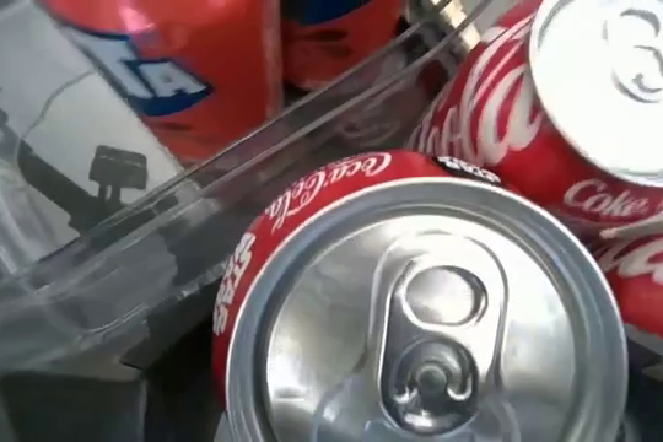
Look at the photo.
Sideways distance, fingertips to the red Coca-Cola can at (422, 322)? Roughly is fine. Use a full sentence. With respect to the gripper tips, the lateral displacement of the red Coca-Cola can at (422, 322) is 4mm to the right.
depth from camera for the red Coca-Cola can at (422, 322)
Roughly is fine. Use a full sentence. The distance from the camera to the red Coca-Cola can at (422, 322) is 62mm.
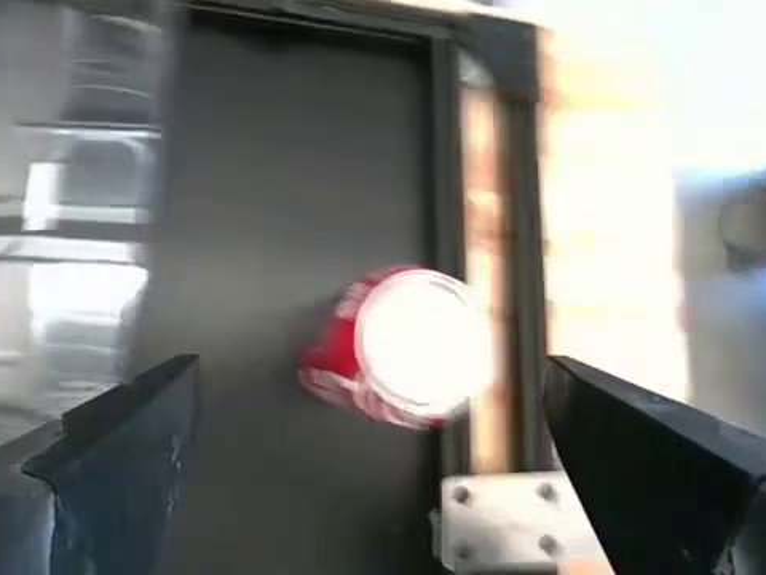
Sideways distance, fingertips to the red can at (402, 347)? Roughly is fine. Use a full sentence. With respect to the gripper tips, the lateral displacement of the red can at (402, 347) is 19mm to the right.
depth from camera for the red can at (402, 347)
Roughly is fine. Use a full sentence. The distance from the camera to the red can at (402, 347) is 189mm.
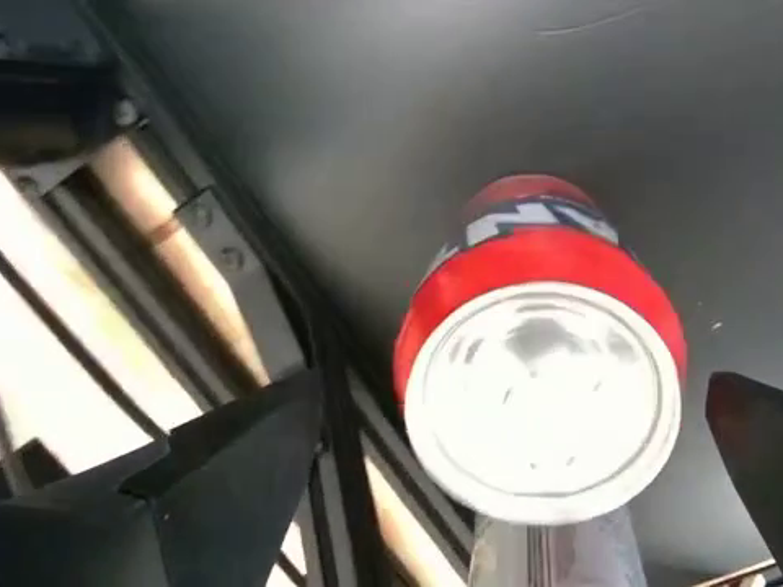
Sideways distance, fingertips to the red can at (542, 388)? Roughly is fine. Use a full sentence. With respect to the gripper tips, the lateral displacement of the red can at (542, 388) is 5mm to the right.
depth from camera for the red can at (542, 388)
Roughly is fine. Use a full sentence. The distance from the camera to the red can at (542, 388) is 106mm.
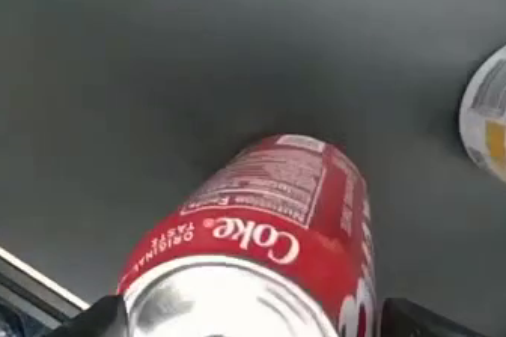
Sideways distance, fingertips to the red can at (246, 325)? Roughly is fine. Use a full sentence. With respect to the gripper tips, the lateral displacement of the red can at (246, 325) is 3mm to the left.
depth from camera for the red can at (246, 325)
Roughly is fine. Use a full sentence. The distance from the camera to the red can at (246, 325) is 101mm.
